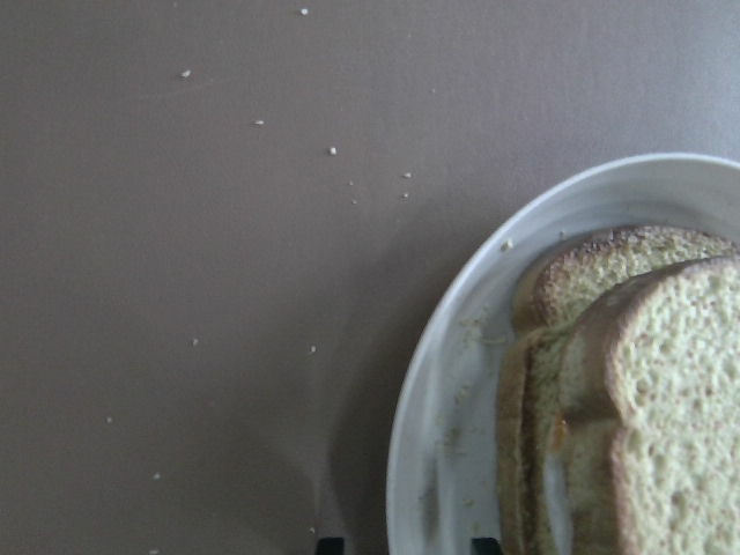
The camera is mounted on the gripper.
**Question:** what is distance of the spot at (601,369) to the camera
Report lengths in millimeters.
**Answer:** roughly 121 mm

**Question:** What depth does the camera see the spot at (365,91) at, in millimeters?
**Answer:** roughly 166 mm

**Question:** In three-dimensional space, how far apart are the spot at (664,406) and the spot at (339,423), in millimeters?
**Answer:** roughly 84 mm

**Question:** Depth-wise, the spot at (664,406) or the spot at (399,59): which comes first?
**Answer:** the spot at (664,406)

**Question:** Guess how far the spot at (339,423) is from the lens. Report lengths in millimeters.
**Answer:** roughly 157 mm

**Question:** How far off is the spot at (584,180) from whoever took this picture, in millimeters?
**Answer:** roughly 158 mm

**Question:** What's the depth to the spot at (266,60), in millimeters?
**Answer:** roughly 158 mm

